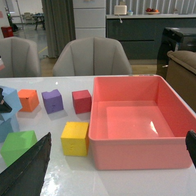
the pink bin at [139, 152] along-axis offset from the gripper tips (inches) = 6
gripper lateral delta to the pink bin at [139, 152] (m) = 0.08 to the right
